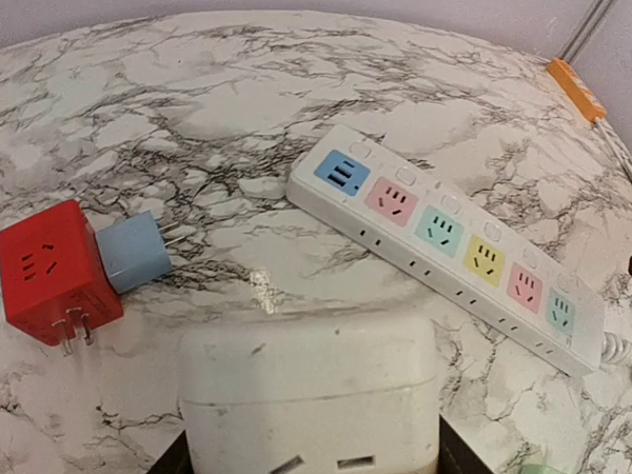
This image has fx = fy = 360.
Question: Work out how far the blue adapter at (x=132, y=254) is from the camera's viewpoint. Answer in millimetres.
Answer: 201 millimetres

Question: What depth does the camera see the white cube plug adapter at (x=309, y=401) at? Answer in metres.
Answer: 0.062 metres

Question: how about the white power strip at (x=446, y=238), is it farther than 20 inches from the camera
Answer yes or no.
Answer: no

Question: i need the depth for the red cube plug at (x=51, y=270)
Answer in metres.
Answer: 0.152 metres

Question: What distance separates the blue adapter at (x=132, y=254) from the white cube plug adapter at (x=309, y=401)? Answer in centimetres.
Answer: 18.0 centimetres

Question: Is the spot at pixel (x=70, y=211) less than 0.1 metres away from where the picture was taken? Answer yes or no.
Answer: no

